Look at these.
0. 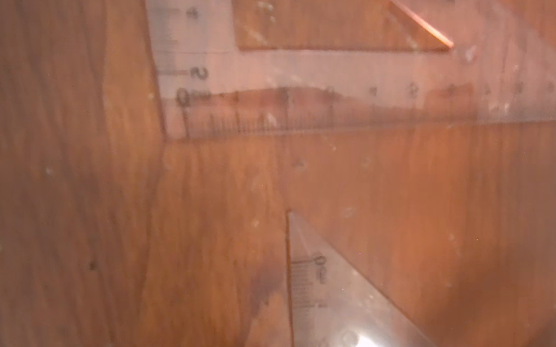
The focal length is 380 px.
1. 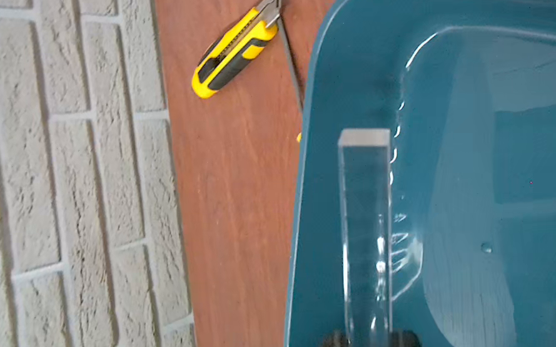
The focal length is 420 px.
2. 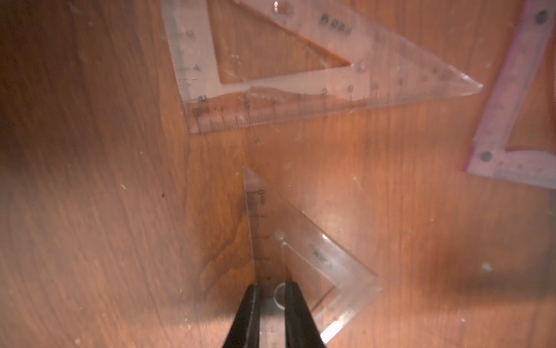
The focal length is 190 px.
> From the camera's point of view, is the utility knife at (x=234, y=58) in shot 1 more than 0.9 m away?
nope
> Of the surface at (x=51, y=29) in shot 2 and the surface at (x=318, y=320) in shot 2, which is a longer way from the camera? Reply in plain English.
Between the surface at (x=51, y=29) in shot 2 and the surface at (x=318, y=320) in shot 2, the more distant from the lens is the surface at (x=318, y=320) in shot 2.
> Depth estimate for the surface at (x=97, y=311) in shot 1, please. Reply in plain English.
The depth of the surface at (x=97, y=311) in shot 1 is 0.607 m.
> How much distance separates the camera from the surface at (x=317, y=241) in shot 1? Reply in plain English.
In camera coordinates, the surface at (x=317, y=241) in shot 1 has a depth of 0.258 m.
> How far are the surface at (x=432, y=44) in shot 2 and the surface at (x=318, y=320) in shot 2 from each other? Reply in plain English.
A string stretched from the surface at (x=432, y=44) in shot 2 to the surface at (x=318, y=320) in shot 2 would measure 0.130 m.
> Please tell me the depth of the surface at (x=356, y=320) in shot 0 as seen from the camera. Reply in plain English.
The surface at (x=356, y=320) in shot 0 appears at a camera distance of 0.090 m.
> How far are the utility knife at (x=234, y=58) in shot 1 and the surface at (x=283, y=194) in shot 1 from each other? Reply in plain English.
Between the utility knife at (x=234, y=58) in shot 1 and the surface at (x=283, y=194) in shot 1, the distance is 0.119 m.
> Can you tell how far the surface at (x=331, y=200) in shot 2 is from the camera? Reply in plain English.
The camera is separated from the surface at (x=331, y=200) in shot 2 by 0.090 m.
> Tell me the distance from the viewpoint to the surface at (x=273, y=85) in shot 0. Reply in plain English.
Along the camera's viewing axis, the surface at (x=273, y=85) in shot 0 is 0.084 m out.
